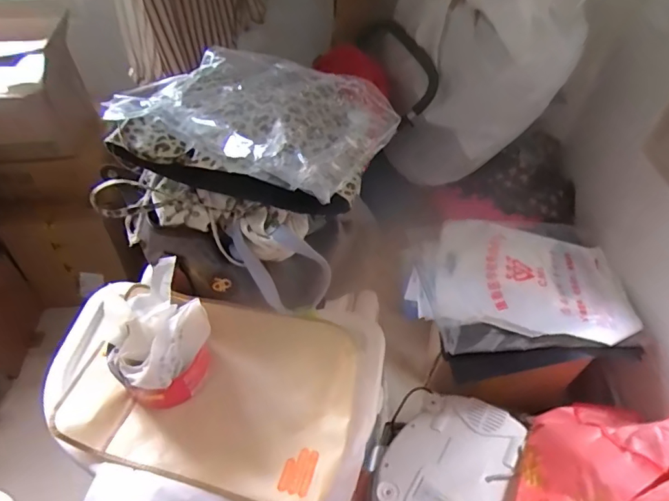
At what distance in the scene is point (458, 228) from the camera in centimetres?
114.6

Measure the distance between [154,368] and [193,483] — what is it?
6.75 inches

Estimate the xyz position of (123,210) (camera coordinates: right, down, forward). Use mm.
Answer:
(-319, -60, 706)

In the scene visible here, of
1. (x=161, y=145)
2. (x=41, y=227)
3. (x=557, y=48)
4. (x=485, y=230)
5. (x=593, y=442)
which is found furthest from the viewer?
(x=41, y=227)

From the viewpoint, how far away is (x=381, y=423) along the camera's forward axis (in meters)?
1.21

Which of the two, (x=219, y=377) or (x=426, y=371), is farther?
(x=426, y=371)

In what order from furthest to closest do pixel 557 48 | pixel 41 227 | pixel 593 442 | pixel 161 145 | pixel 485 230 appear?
pixel 41 227
pixel 485 230
pixel 557 48
pixel 593 442
pixel 161 145

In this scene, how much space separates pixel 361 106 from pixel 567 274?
2.175 feet

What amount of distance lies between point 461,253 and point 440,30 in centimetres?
53.0

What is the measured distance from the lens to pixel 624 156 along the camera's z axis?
3.784ft

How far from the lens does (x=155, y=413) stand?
72.0 centimetres

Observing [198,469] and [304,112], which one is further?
[304,112]

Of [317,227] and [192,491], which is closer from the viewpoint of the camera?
[192,491]

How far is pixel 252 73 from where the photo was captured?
0.86 meters

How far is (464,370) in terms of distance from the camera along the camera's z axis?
97.6 centimetres

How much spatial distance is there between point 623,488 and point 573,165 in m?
0.89

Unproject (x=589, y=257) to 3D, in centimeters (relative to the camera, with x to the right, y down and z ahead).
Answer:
(63.6, 1.7, 116.6)

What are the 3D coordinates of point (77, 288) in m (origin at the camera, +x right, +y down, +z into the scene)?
(-0.941, 0.141, 1.710)

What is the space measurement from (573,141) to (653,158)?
31.5cm

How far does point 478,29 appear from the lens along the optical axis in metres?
1.03

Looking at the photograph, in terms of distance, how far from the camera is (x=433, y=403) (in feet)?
3.49

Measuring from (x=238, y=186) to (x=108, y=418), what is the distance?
405 millimetres

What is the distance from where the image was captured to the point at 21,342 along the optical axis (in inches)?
64.68
